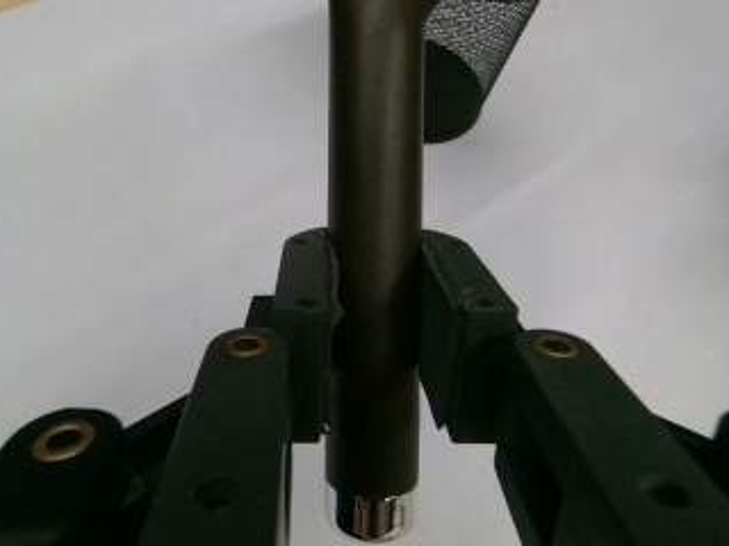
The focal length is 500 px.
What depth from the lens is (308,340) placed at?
0.227 ft

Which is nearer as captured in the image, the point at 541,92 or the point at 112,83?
the point at 112,83

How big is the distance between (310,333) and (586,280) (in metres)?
0.24

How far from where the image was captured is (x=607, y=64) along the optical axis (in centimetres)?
35.3

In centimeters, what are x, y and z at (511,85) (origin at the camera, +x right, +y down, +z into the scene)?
(9.5, -12.3, 32.7)

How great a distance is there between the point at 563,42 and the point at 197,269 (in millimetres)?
300

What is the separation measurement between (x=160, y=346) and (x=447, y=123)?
0.19 metres

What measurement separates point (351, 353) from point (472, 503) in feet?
0.51

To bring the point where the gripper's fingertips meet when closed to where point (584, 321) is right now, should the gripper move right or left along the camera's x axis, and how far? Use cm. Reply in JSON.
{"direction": "right", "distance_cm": 10.8}

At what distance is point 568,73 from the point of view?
0.34 metres

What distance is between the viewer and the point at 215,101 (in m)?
0.28

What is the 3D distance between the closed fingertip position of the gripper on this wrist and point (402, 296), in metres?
0.03

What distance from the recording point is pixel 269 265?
0.24 m

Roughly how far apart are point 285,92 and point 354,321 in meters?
0.24

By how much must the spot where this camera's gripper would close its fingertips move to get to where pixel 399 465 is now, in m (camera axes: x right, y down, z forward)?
(0.002, 0.032, -0.023)

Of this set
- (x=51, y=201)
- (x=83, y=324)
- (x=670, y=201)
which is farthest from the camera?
(x=670, y=201)

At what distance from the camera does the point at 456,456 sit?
218mm

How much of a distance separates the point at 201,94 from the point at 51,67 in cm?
8.4

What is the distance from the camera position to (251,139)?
0.27 meters

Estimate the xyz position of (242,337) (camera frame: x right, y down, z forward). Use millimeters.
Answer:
(-17, 9, 68)

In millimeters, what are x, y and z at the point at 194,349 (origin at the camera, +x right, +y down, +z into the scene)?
(-75, 34, 216)

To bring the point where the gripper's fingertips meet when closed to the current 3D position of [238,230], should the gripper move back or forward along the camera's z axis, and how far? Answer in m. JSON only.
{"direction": "forward", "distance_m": 0.133}

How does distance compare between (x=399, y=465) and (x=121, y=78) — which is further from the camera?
(x=121, y=78)

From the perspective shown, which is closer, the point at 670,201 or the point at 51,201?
the point at 51,201

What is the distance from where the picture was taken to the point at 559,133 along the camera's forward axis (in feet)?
1.03

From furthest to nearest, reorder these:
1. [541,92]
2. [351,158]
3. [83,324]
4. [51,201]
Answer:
[541,92]
[51,201]
[83,324]
[351,158]

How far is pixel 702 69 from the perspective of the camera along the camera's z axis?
371 mm
